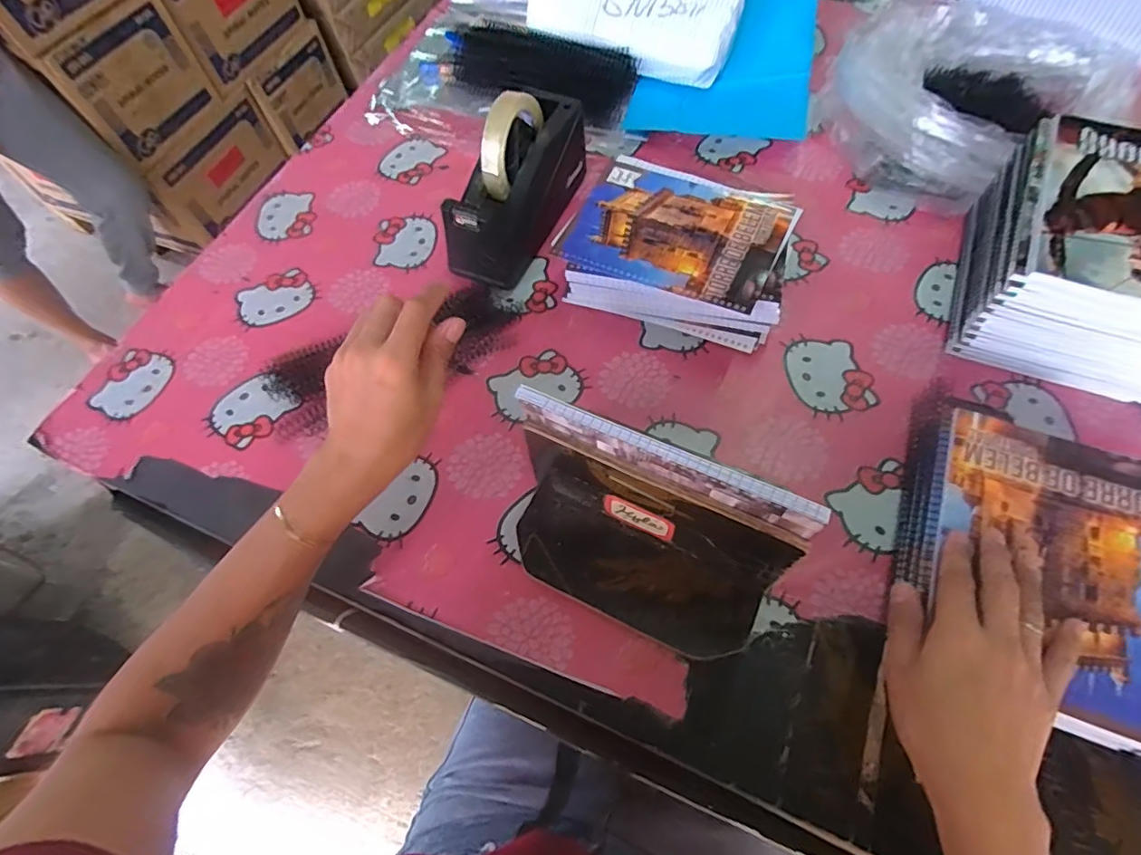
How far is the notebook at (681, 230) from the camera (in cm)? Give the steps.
Edge pixels: (560, 247), (778, 306)
Physical size ≈ 21.6 cm
Size in pixels = √((778 − 560)² + (306 − 247)²) = 226 px
Focal length ≈ 570 px
Distance from the camera = focal length × physical size / size in pixels = 570 × 21.6 / 226 = 54.5 cm
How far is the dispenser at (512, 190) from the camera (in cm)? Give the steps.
Edge pixels: (562, 96), (469, 280)
Physical size ≈ 21.2 cm
Size in pixels = √((562 − 469)² + (280 − 96)²) = 206 px
Distance from the camera = focal length × physical size / size in pixels = 570 × 21.2 / 206 = 58.7 cm
